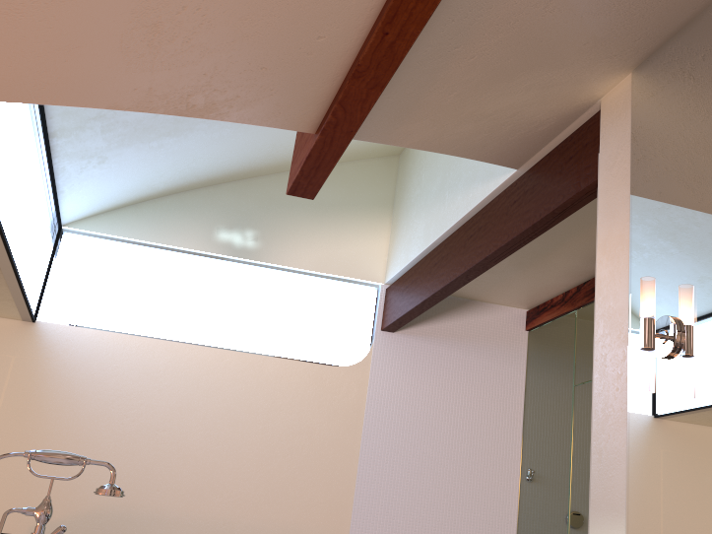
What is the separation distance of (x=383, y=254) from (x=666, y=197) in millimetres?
3303

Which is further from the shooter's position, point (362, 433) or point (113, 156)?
point (362, 433)

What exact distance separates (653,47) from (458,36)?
864mm

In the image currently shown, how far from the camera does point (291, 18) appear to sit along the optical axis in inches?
78.5

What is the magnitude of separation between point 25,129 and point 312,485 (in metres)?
2.66

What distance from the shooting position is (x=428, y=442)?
18.0 feet

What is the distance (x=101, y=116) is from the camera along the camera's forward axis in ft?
13.6

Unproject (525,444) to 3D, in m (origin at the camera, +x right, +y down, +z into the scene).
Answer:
(1.09, 1.14, 5.59)

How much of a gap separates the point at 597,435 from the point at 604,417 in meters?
0.07

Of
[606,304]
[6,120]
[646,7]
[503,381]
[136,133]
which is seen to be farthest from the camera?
[503,381]

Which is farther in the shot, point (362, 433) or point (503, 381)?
point (503, 381)

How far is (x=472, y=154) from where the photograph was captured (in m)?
3.46

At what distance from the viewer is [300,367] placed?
5.42 m

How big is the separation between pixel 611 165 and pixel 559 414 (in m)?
2.55

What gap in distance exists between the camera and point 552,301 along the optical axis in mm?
5577

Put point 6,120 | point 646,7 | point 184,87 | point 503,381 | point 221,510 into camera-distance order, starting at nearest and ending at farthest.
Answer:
1. point 184,87
2. point 646,7
3. point 6,120
4. point 221,510
5. point 503,381

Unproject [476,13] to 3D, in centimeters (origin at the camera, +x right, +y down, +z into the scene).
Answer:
(31, -66, 226)

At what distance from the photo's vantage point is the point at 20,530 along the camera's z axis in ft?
15.6

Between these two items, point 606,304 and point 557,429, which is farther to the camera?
point 557,429

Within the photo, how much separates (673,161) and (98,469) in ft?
12.0

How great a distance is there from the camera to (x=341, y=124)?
2.58 metres

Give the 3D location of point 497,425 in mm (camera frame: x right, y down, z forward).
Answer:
(922, 1027, 5643)

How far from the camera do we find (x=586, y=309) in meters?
5.16
